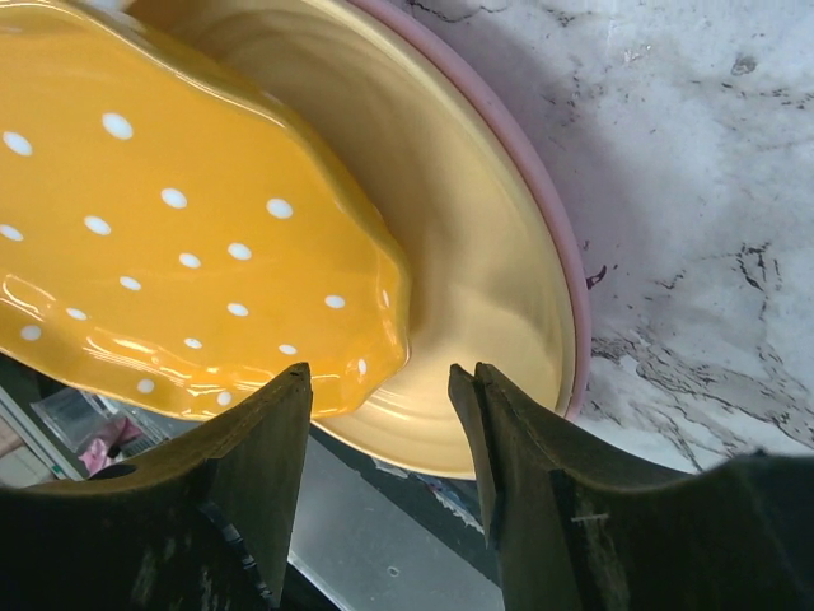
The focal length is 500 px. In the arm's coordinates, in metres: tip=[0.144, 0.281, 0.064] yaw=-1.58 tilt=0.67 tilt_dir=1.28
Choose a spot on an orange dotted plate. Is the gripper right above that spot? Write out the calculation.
Orange dotted plate: pixel (193, 248)
Where the gripper would land: (464, 305)
Gap right in the picture ≈ -0.083 m
Gap up in the picture ≈ 0.016 m
Picture right, in the arm's axes = (cos(yaw), sin(yaw)) = (cos(-1.58), sin(-1.58)) = (-0.009, -1.000)
Picture up, in the arm's axes = (-sin(yaw), cos(yaw)) = (1.000, -0.009)
Move = gap right × picture right + gap up × picture up = -0.083 × (-0.009, -1.000) + 0.016 × (1.000, -0.009) = (0.017, 0.083) m
Goal = tip + move = (0.144, 0.281) + (0.017, 0.083) = (0.161, 0.364) m
Length of the move = √(0.017² + 0.083²) = 0.085 m
Lined up (within 0.02 m)? 0.085 ≥ 0.02, so no
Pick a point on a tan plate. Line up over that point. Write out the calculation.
Tan plate: pixel (490, 302)
Where the gripper would land: (464, 305)
Gap right in the picture ≈ 0.010 m
Gap up in the picture ≈ 0.005 m
Picture right, in the arm's axes = (cos(yaw), sin(yaw)) = (cos(-1.58), sin(-1.58)) = (-0.009, -1.000)
Picture up, in the arm's axes = (-sin(yaw), cos(yaw)) = (1.000, -0.009)
Move = gap right × picture right + gap up × picture up = 0.010 × (-0.009, -1.000) + 0.005 × (1.000, -0.009) = (0.005, -0.010) m
Goal = tip + move = (0.144, 0.281) + (0.005, -0.010) = (0.149, 0.271) m
Length of the move = √(0.005² + (-0.010)²) = 0.011 m
Already lined up (within 0.02 m)? 0.011 < 0.02, so yes
